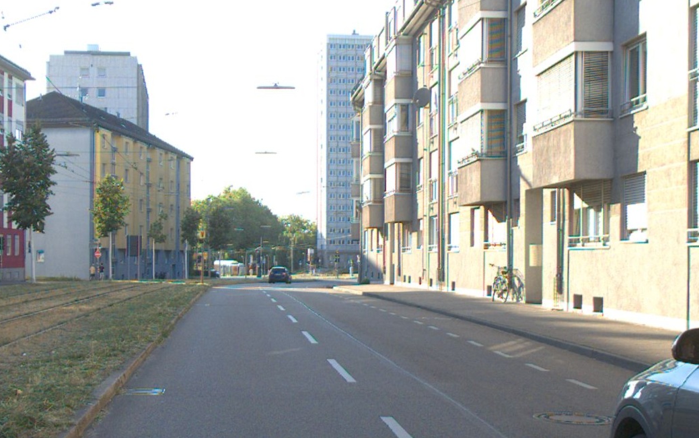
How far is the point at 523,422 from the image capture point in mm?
10048

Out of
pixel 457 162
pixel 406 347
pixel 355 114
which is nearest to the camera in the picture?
pixel 406 347

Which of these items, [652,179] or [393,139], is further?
[393,139]

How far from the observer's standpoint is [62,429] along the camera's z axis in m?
8.63

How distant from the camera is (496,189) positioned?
34.3 metres

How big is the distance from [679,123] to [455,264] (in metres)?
21.7

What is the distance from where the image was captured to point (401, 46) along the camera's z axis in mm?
53371

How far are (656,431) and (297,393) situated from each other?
7244 millimetres

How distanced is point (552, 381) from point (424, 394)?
2426 millimetres

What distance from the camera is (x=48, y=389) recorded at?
10660mm

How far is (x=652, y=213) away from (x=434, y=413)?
42.9ft

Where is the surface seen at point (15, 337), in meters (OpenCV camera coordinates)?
(-6.09, 2.05, 19.46)

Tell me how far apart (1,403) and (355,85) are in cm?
6592

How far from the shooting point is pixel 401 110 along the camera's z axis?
53.4 meters

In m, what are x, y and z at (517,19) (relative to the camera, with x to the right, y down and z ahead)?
(5.11, -5.78, 33.69)

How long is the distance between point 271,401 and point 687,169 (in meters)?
12.1

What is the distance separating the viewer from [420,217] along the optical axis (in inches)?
2020

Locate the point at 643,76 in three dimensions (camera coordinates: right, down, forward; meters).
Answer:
(6.20, -2.86, 23.51)

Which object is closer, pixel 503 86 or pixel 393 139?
pixel 503 86

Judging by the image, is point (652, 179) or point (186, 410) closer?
point (186, 410)

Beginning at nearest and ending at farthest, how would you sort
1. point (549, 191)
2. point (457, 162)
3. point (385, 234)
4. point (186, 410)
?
point (186, 410) → point (549, 191) → point (457, 162) → point (385, 234)

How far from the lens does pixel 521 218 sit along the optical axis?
32542mm

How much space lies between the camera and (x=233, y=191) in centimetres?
7356
